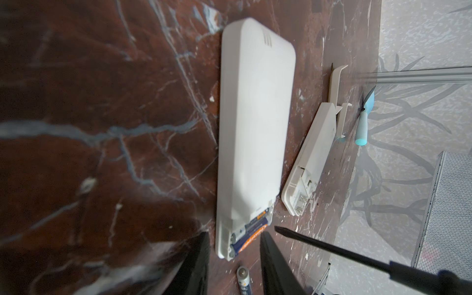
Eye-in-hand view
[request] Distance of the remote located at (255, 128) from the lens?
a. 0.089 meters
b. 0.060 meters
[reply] a
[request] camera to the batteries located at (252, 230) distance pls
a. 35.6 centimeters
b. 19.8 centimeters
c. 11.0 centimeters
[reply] c
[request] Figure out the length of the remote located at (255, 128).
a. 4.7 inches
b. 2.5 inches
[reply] a
